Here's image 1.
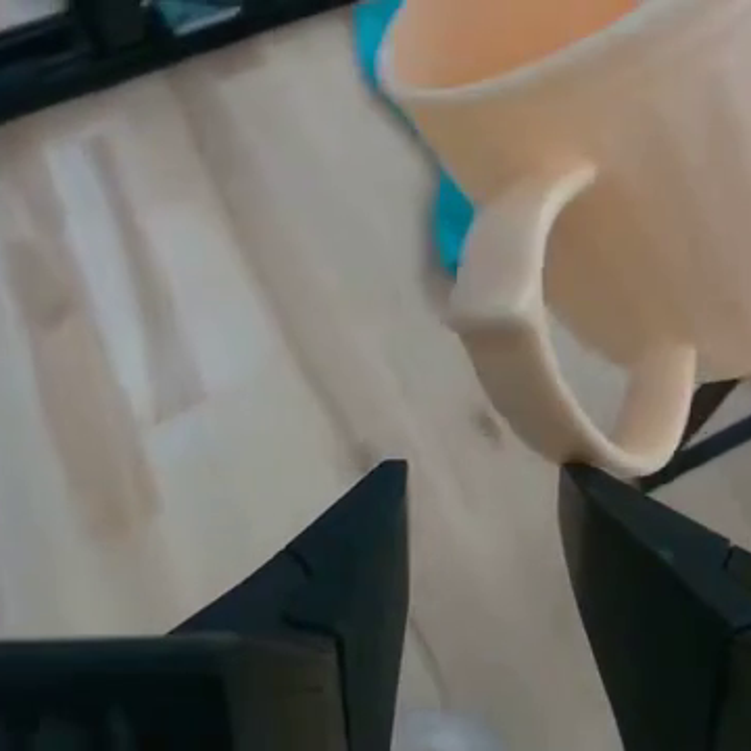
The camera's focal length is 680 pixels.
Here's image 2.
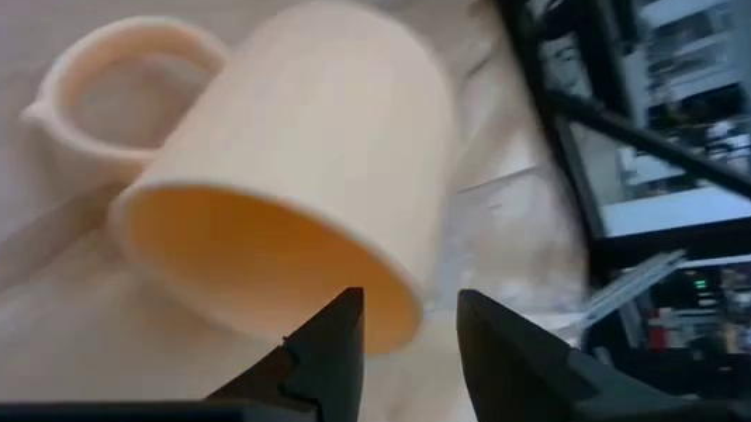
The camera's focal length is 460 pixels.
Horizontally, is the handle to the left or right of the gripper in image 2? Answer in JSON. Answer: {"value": "left"}
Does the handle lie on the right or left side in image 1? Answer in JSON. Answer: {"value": "right"}
